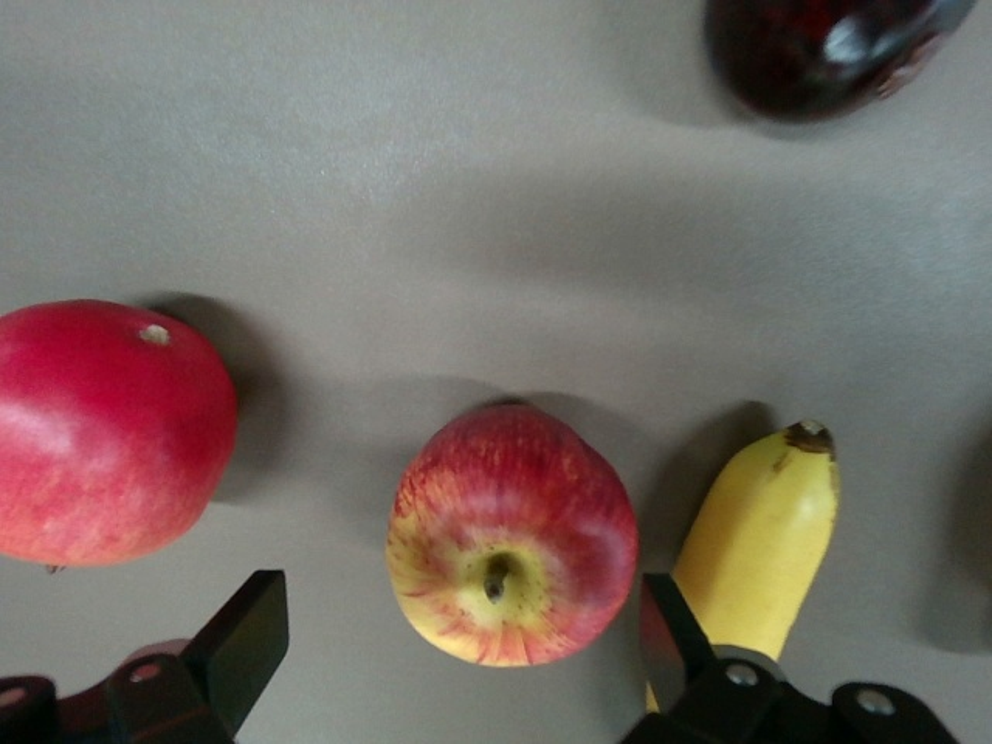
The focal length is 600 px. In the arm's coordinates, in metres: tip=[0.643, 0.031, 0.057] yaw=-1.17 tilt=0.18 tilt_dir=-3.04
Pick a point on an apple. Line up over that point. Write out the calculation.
Apple: pixel (512, 535)
Spot straight below the gripper: (463, 605)
Gap right in the image ≈ 0.014 m
Gap up in the image ≈ 0.022 m
Image right, in the arm's axes = (cos(yaw), sin(yaw)) = (cos(-1.17), sin(-1.17)) = (0.390, -0.921)
Image up, in the arm's axes = (-sin(yaw), cos(yaw)) = (0.921, 0.390)
Move = gap right · image right + gap up · image up = 0.014 · (0.390, -0.921) + 0.022 · (0.921, 0.390) = (0.026, -0.004) m
Goal = tip + move = (0.643, 0.031) + (0.026, -0.004) = (0.669, 0.027) m
Distance to move = √(0.026² + (-0.004)²) = 0.026 m
Lined up before the move (within 0.02 m)? 0.026 ≥ 0.02, so no
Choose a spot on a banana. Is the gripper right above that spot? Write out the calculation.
Banana: pixel (761, 535)
Spot straight below the gripper: (463, 605)
Gap right in the image ≈ 0.089 m
Gap up in the image ≈ 0.006 m
Image right, in the arm's axes = (cos(yaw), sin(yaw)) = (cos(-1.17), sin(-1.17)) = (0.390, -0.921)
Image up, in the arm's axes = (-sin(yaw), cos(yaw)) = (0.921, 0.390)
Move = gap right · image right + gap up · image up = 0.089 · (0.390, -0.921) + 0.006 · (0.921, 0.390) = (0.040, -0.080) m
Goal = tip + move = (0.643, 0.031) + (0.040, -0.080) = (0.683, -0.049) m
Distance to move = √(0.040² + (-0.080)²) = 0.089 m
Lined up (within 0.02 m)? 0.089 ≥ 0.02, so no
